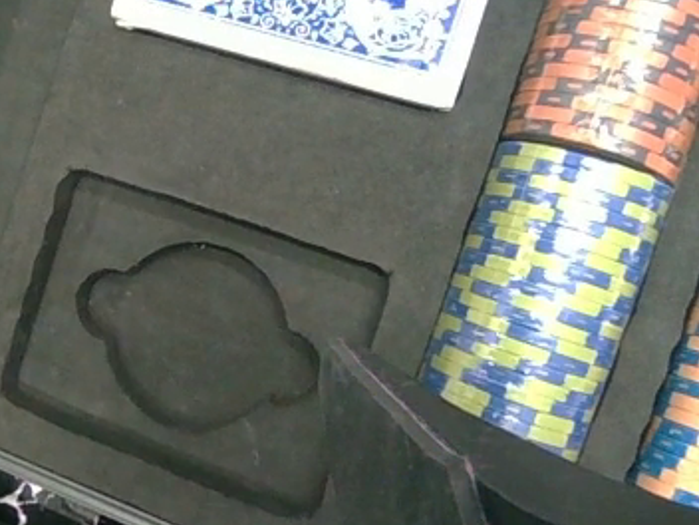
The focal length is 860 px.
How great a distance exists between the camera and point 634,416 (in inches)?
8.50

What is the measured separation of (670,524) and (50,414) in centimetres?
18.8

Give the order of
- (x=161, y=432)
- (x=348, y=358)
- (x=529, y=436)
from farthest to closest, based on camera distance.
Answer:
(x=161, y=432) → (x=529, y=436) → (x=348, y=358)

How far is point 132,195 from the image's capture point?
0.232 meters

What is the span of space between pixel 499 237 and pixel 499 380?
3.2cm

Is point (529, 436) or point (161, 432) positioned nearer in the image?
point (529, 436)

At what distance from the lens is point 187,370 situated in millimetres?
238

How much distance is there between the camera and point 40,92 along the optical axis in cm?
24.4

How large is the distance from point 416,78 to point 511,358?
69 mm

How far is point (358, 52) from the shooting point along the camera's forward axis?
0.703 feet

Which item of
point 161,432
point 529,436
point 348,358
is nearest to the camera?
point 348,358

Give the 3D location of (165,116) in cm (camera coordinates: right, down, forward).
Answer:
(-4.8, -3.8, 22.1)

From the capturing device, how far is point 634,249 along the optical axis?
205 millimetres

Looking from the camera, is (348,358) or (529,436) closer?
(348,358)

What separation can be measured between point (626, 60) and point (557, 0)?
23 mm

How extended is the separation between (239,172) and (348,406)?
0.340ft

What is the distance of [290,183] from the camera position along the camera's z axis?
0.220 metres

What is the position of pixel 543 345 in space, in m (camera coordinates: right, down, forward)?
(0.041, 0.018, 0.201)

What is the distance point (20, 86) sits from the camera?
24.5 cm

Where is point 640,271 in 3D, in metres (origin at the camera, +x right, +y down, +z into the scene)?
(0.062, 0.002, 0.209)

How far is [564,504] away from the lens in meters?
0.081

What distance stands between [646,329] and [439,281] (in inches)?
1.83
